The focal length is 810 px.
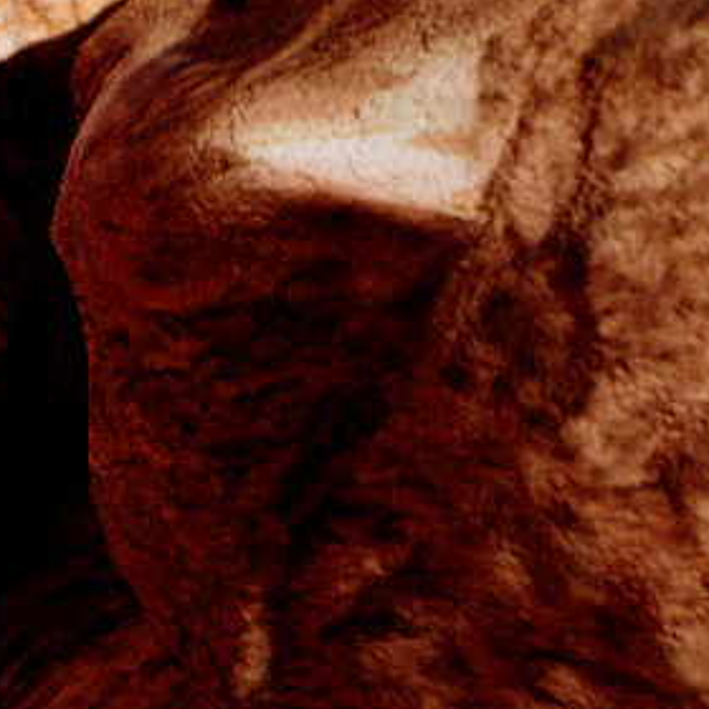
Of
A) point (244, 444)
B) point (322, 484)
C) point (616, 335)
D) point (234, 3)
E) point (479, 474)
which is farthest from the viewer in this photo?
point (234, 3)

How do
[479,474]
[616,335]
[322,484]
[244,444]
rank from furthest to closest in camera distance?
[244,444] > [322,484] > [479,474] > [616,335]

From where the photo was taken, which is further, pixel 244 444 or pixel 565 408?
pixel 244 444

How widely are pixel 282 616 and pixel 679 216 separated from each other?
3551mm

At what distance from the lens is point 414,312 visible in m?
4.76

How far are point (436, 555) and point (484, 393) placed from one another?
101 cm

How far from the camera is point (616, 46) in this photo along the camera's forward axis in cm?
472

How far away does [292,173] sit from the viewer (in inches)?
197

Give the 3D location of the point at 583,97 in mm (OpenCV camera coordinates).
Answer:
(1124, -1246, 4641)

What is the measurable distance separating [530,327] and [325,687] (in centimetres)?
302

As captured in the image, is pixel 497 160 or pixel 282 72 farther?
pixel 282 72

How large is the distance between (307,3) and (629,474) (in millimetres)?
4189

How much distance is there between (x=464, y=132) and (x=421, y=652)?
3.03 metres

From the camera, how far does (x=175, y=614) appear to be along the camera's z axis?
22.8 ft

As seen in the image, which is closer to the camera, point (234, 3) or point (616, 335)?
point (616, 335)

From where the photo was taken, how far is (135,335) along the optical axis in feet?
23.5

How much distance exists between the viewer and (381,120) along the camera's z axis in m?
5.00

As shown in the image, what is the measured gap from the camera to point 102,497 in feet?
27.0

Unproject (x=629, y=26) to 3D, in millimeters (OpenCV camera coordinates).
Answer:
(1362, -1613, 4779)

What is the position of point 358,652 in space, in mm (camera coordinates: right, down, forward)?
(23, 2004, 5211)

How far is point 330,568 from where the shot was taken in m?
5.21

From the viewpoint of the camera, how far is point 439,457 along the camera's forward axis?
15.1 feet

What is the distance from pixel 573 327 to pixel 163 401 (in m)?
3.59
